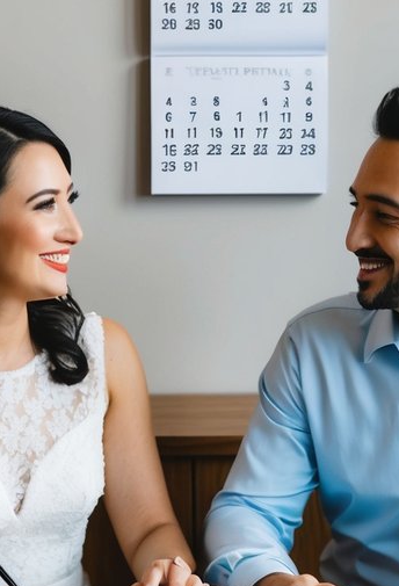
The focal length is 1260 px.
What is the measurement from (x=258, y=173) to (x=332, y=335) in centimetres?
84

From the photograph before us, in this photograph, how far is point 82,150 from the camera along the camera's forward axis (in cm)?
274

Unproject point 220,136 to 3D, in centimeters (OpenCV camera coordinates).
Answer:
(5, -33, 269)

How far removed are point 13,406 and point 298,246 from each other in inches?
37.4

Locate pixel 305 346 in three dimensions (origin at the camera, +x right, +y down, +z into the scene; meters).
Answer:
(0.16, 0.08, 1.94)

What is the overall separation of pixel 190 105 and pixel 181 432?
704mm

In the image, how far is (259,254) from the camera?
9.07 feet

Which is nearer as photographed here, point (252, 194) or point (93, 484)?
point (93, 484)

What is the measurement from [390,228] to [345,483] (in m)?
0.39

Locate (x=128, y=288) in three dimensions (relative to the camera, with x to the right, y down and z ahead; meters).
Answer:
(-0.16, -0.01, 2.78)

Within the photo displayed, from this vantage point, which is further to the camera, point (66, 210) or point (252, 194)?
point (252, 194)

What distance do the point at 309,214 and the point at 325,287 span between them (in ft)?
0.54

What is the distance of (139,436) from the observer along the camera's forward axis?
209 cm

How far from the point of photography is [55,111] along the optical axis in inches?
107

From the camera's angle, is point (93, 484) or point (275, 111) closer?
point (93, 484)

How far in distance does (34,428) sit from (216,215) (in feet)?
2.91

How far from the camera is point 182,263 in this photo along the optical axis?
2.77 m

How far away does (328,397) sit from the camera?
1.90 meters

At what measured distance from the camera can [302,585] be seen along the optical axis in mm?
1445

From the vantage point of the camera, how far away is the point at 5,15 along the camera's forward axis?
270cm

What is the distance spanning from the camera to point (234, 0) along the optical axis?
8.74ft
